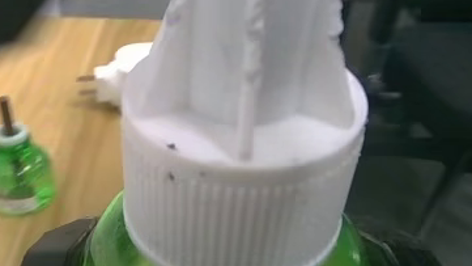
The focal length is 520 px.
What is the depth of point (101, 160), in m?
0.36
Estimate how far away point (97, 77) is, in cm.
41.0
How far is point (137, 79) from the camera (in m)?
0.06
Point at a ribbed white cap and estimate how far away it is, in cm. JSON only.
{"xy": [224, 181], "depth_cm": 5.3}
